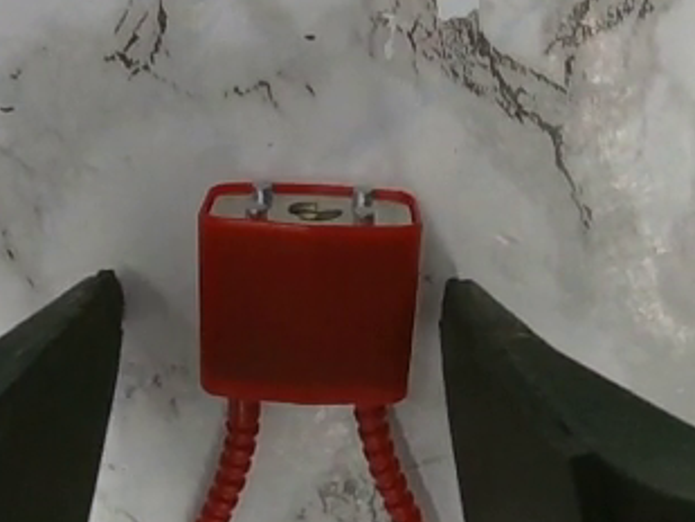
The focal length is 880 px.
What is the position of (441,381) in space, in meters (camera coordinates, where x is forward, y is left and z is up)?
(0.160, -0.017, -0.021)

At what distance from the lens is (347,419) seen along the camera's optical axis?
162 mm

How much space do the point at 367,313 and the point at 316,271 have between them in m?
0.01

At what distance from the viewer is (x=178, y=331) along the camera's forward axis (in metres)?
0.15

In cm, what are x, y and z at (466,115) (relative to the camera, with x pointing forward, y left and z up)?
(14.4, -1.9, 2.4)

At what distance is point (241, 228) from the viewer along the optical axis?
13.5cm

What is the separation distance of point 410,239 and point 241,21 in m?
0.04

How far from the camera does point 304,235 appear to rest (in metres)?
0.14

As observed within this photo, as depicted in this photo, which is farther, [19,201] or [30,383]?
[19,201]

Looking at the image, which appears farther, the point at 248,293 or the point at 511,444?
the point at 248,293

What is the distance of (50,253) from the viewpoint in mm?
150

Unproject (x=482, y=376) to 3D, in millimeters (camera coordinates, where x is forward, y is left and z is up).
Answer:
(113, -17, -14)

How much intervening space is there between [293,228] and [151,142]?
0.03 m

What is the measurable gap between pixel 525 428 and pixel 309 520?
0.09 m

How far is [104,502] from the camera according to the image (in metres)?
0.17

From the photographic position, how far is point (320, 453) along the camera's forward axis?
164 mm

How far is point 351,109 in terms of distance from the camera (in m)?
0.14

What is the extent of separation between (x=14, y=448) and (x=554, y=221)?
93mm

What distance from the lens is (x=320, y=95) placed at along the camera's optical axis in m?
0.14

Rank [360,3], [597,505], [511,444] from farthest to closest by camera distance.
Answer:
[360,3], [511,444], [597,505]

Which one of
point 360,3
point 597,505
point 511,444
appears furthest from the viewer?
point 360,3

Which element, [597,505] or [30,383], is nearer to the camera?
[597,505]
